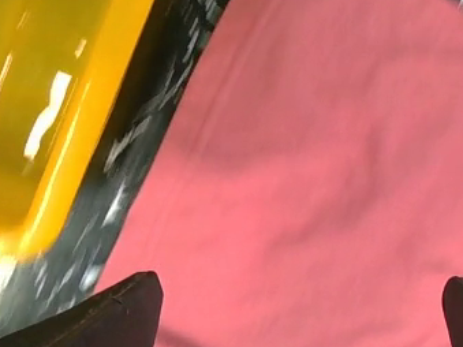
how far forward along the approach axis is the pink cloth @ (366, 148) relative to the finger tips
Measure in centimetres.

12.1

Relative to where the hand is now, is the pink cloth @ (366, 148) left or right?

right

